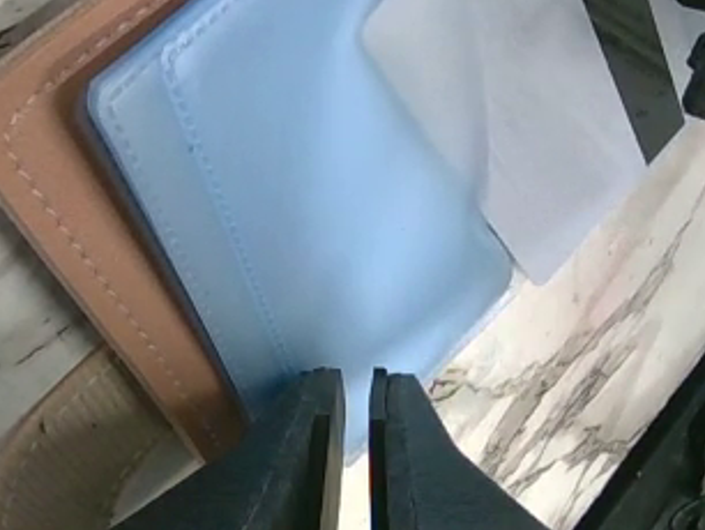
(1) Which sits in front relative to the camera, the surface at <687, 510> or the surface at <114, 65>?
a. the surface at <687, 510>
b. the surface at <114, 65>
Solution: b
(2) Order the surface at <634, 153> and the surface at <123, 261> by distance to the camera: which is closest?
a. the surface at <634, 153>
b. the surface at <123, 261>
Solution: b
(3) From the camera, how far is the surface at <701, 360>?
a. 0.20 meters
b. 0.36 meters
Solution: b
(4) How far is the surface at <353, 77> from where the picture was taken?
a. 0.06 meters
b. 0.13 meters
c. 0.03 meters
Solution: b
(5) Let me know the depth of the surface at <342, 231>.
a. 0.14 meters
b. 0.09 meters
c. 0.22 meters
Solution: a
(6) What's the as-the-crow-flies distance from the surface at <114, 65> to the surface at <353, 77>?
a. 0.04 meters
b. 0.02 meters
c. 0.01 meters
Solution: a
